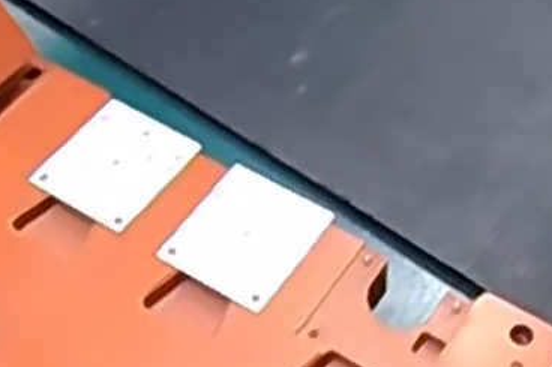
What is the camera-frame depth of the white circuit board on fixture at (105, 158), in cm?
42.7
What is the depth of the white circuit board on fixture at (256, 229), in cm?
40.7
